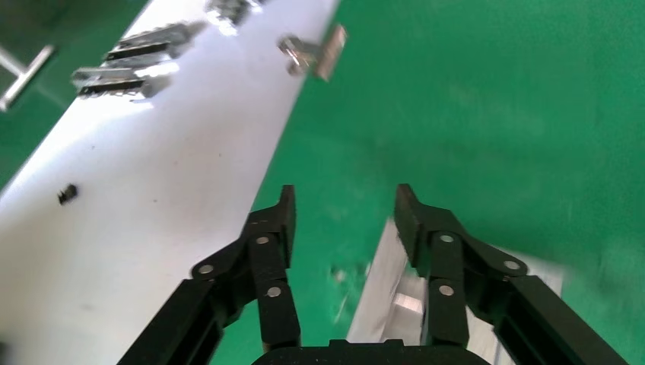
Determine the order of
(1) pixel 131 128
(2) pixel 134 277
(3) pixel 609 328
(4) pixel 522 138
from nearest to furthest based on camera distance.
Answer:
(3) pixel 609 328, (4) pixel 522 138, (2) pixel 134 277, (1) pixel 131 128

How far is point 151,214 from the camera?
0.405 m

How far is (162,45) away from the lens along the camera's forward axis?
55.0 cm

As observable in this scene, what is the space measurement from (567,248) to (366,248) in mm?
138

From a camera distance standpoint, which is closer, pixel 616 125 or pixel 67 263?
pixel 616 125

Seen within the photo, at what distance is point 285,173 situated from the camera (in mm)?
292

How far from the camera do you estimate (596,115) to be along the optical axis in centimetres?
26.4

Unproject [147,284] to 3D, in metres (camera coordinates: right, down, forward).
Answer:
(-0.193, 0.107, 0.360)

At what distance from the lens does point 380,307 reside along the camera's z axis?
0.230 m

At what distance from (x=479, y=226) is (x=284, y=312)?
0.649 feet

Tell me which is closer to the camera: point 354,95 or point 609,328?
point 609,328

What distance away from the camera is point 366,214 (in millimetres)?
260

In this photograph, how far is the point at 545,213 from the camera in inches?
9.39

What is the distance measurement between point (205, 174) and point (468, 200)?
0.311 m

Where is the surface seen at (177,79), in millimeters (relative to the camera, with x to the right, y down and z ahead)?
(-231, -170, 522)

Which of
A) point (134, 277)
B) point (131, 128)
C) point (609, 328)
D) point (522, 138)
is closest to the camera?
point (609, 328)

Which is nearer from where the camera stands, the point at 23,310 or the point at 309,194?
the point at 309,194

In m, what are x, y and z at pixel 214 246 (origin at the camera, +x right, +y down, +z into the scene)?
(-0.120, 0.067, 0.367)

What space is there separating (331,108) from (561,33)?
0.226 metres

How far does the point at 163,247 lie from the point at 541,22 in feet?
1.512

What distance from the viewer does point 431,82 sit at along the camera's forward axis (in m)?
0.307

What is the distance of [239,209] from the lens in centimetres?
38.7

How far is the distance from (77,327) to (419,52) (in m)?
0.458
